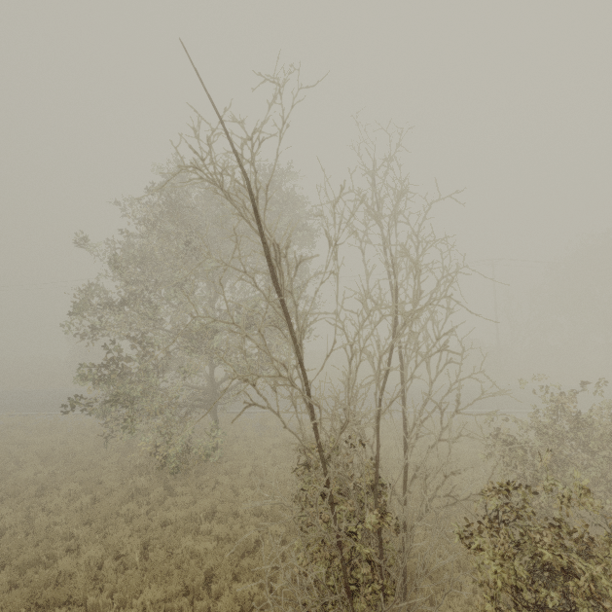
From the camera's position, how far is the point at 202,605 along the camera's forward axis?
7433 millimetres

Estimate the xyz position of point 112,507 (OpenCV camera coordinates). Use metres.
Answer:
(-6.86, 7.13, 11.00)

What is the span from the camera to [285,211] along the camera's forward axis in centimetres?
1470

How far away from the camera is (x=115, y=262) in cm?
1031

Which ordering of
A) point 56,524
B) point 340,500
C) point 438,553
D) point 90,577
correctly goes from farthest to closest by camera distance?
point 56,524
point 438,553
point 90,577
point 340,500

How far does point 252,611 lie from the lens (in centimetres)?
735

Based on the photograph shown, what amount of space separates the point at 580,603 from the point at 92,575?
10380 millimetres

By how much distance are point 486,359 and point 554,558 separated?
31301 millimetres

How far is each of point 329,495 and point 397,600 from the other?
2.50 m

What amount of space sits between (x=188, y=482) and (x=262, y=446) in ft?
15.8

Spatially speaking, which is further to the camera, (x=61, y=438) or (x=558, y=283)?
(x=558, y=283)

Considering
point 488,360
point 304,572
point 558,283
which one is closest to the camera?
point 304,572

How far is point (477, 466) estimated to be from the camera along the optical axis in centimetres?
1373

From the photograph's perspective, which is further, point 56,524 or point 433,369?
point 433,369

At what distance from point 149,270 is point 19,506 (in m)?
9.73

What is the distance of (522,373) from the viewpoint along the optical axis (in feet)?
101

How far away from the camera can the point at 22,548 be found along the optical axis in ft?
29.3

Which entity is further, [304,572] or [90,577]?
[90,577]

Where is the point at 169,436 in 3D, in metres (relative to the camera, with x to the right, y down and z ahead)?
(-5.47, 5.22, 12.46)

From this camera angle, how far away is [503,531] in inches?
175

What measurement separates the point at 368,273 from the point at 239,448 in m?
12.5

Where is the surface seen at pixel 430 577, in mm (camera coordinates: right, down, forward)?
(3310, 7225, 8353)

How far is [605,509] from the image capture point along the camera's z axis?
844cm
